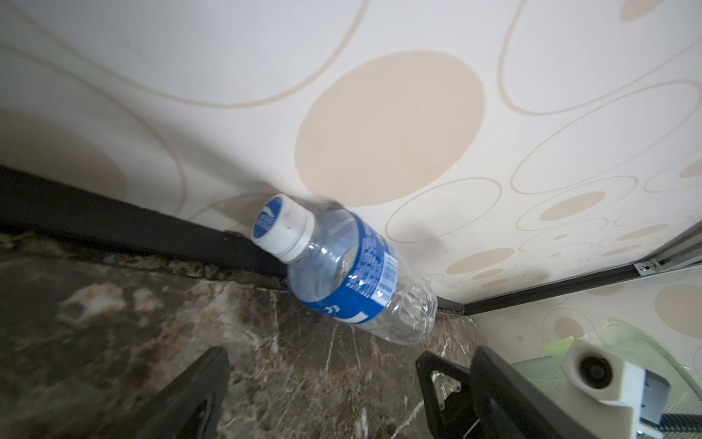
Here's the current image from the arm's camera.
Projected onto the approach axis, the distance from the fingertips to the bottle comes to 4.8 cm.
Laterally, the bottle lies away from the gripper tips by 0.2 cm to the right.
